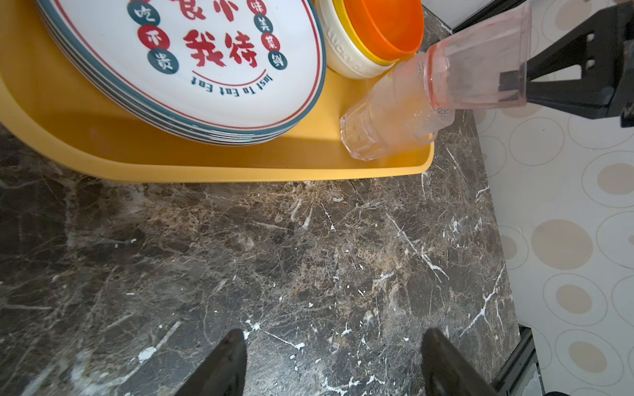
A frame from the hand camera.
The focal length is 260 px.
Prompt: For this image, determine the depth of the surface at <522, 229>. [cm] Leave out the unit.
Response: 59.4

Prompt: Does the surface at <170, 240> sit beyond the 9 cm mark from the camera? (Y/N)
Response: Y.

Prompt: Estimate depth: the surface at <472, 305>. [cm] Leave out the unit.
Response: 44.1

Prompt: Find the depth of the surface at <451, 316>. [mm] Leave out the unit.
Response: 395

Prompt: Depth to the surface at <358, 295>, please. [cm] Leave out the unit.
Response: 29.2

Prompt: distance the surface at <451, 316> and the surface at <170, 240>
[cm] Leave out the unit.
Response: 40.4

